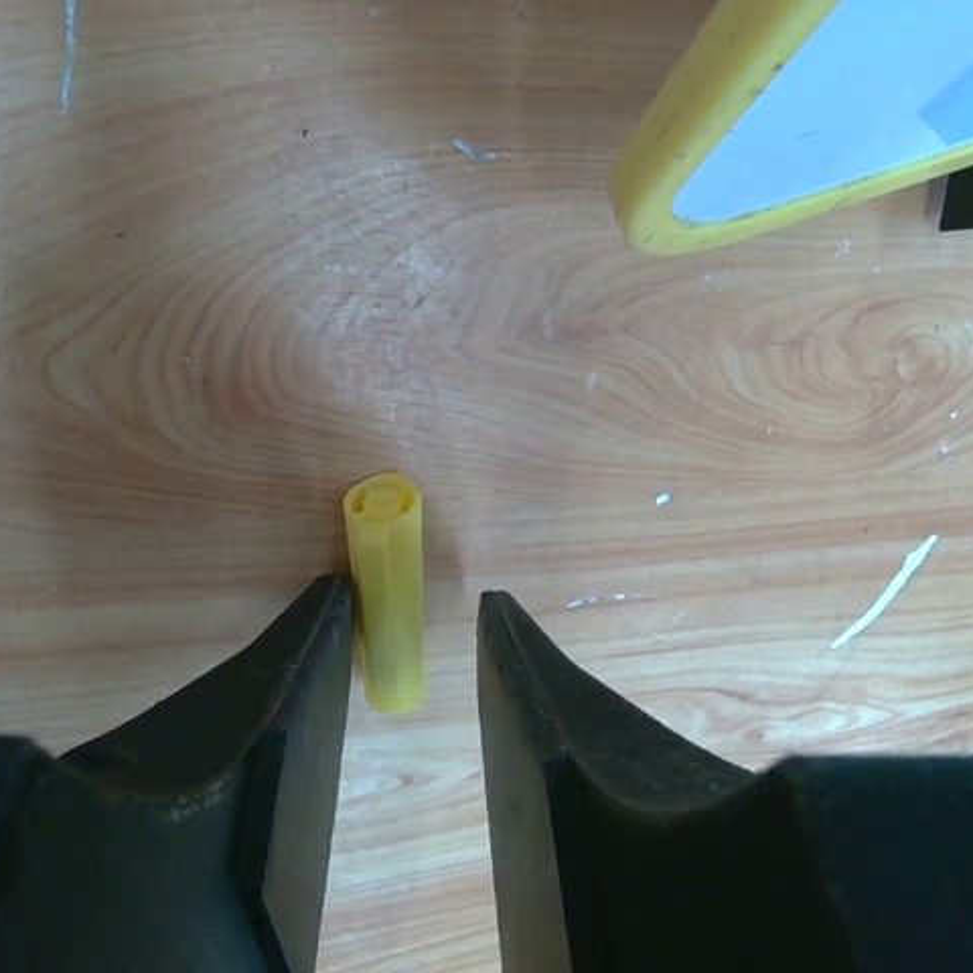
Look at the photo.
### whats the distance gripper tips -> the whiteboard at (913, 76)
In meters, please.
0.101 m

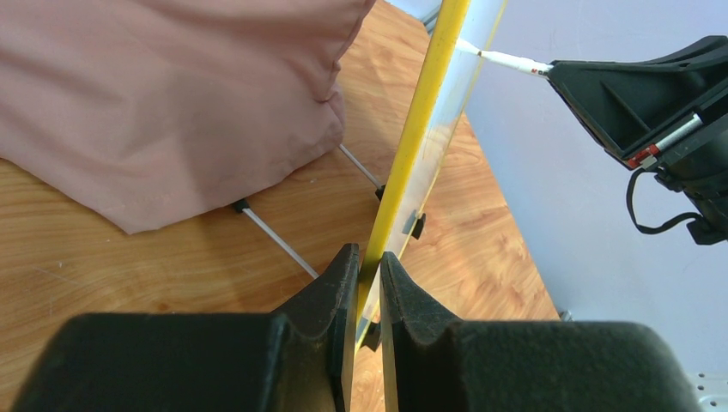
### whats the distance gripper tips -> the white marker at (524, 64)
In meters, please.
0.204 m

